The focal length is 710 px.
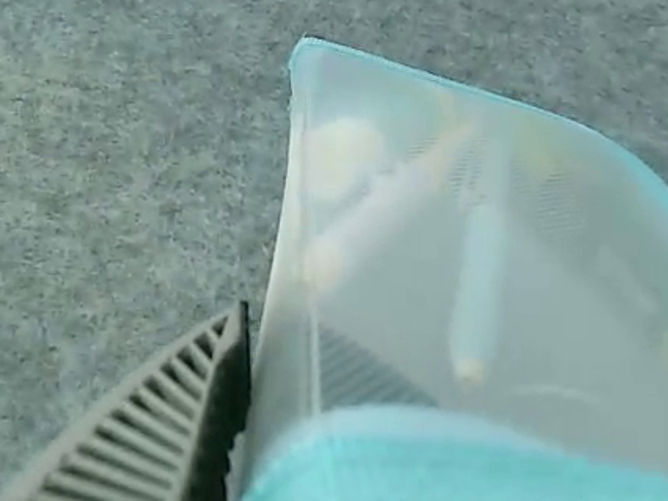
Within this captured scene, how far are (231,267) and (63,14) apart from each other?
147 mm

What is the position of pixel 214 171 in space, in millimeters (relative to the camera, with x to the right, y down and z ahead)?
(-45, -30, 269)

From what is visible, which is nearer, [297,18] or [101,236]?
[101,236]

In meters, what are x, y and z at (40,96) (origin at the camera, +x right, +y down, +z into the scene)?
(-0.116, -0.061, 0.279)

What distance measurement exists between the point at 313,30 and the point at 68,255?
150 millimetres

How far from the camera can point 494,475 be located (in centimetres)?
9.2

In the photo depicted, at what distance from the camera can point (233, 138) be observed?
0.279m

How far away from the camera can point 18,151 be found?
264mm

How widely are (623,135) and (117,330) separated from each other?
0.224 m

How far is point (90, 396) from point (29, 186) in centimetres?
8.5

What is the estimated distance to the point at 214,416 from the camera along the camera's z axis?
0.106 meters

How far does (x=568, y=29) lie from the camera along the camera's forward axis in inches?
13.44

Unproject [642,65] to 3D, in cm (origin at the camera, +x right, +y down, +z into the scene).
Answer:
(14.5, -8.7, 33.4)

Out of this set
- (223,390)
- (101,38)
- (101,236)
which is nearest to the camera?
(223,390)

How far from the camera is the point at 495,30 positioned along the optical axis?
33.4 centimetres

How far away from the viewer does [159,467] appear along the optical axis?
3.66 inches

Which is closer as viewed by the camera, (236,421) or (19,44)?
(236,421)

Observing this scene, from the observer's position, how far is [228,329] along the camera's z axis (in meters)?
0.129

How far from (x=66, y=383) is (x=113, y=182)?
78 millimetres

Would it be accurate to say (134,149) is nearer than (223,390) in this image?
No

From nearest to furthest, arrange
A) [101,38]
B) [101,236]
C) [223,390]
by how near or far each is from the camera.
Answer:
[223,390]
[101,236]
[101,38]

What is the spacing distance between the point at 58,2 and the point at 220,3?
0.070 metres

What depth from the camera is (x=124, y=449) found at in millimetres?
95
